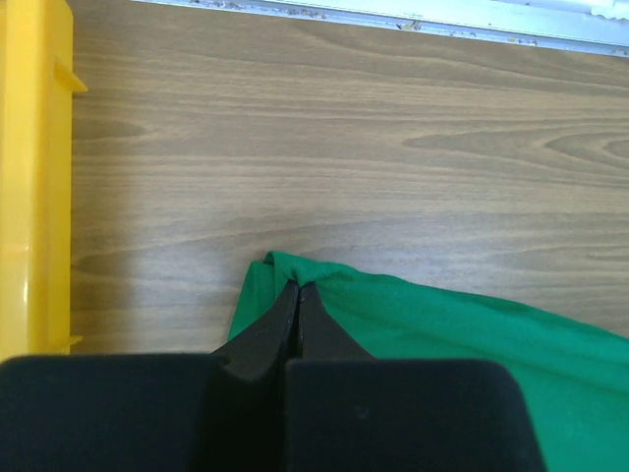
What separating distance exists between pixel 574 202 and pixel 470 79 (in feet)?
0.351

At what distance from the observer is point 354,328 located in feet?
0.709

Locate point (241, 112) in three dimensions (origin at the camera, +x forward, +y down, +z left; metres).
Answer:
(0.218, -0.073, 0.043)

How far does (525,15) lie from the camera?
10.54 inches

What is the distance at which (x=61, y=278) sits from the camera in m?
0.180

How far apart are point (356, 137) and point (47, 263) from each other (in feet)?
0.548

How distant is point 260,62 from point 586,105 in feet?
0.721

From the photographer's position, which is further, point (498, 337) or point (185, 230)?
point (498, 337)

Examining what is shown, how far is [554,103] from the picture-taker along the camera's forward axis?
25.5 centimetres

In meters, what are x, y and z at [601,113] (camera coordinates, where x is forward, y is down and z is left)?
(0.261, -0.088, -0.195)

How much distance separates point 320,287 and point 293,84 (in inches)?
4.69

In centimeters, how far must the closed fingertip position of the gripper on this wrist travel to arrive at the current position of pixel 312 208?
8.0

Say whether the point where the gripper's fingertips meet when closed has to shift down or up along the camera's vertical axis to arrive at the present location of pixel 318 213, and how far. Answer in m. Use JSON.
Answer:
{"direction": "up", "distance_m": 0.032}

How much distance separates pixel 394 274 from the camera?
8.99 inches

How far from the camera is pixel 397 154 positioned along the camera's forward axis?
233mm

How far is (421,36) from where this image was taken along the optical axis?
9.48 inches

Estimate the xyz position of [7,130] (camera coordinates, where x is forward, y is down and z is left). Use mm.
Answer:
(138, -40, 113)

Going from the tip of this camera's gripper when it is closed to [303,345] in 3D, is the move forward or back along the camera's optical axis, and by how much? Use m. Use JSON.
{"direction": "back", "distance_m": 0.064}

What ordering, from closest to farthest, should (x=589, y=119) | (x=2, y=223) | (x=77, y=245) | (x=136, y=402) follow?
(x=136, y=402) < (x=2, y=223) < (x=77, y=245) < (x=589, y=119)

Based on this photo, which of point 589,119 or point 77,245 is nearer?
point 77,245

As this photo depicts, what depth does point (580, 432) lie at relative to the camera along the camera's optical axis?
237 mm

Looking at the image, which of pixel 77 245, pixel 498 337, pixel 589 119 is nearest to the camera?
pixel 77 245

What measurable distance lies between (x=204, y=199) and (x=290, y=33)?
110 mm

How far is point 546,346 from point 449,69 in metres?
0.185

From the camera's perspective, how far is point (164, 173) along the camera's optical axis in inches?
8.21

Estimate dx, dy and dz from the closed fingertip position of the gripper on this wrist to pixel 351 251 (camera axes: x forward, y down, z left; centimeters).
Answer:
(7.5, -1.1, -2.5)

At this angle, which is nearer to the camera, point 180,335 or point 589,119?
point 180,335
